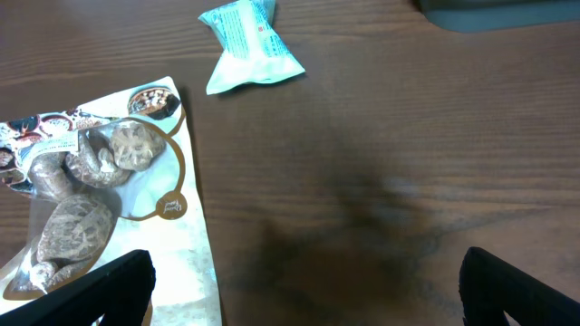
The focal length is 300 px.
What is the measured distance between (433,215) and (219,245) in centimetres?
15.0

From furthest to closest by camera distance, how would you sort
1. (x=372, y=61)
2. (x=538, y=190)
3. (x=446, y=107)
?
(x=372, y=61)
(x=446, y=107)
(x=538, y=190)

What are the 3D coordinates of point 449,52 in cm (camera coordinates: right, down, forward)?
(14.1, -9.9, 26.1)

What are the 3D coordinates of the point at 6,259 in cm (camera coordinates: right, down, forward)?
(-22.9, 7.7, 23.4)

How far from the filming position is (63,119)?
0.245 meters

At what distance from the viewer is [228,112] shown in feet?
0.886

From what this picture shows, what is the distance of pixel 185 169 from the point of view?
24.0cm

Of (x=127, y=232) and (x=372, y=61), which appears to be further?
(x=372, y=61)

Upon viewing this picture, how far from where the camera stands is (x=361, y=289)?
0.184 metres

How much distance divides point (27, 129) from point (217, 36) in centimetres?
18.1

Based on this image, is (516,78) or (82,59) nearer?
(516,78)

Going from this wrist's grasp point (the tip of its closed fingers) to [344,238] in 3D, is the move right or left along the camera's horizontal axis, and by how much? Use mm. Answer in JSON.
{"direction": "right", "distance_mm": 37}

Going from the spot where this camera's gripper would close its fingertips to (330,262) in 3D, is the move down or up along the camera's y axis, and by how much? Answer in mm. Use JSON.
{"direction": "down", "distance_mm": 32}

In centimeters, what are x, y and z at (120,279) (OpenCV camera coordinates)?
(-4.6, 3.1, 7.8)

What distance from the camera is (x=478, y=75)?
0.244 meters

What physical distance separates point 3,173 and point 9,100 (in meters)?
0.167

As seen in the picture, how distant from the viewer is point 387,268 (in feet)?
0.614

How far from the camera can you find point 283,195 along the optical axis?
223mm

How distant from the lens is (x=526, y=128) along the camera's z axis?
0.708 feet

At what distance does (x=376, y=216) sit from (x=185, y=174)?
152 millimetres

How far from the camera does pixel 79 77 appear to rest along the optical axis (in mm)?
332

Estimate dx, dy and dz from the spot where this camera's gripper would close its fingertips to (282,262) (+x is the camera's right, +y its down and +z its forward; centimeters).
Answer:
(-0.6, 3.3, 10.5)

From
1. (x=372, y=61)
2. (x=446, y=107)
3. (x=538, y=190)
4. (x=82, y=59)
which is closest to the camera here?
(x=538, y=190)

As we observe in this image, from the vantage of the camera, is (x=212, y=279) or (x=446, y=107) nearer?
(x=212, y=279)

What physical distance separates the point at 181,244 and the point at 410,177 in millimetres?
172

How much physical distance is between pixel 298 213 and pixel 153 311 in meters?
0.133

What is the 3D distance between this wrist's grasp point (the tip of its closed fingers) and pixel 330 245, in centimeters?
11.0
